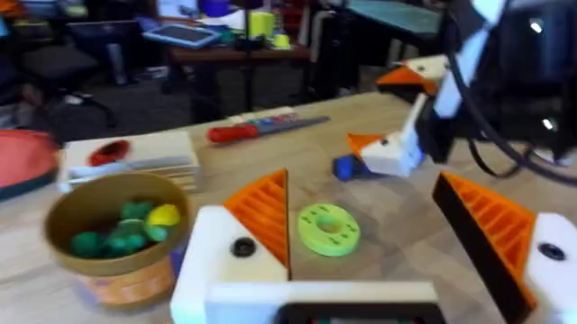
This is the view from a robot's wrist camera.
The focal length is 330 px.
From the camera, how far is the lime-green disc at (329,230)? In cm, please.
44.0 cm
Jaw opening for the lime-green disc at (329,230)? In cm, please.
8.4 cm
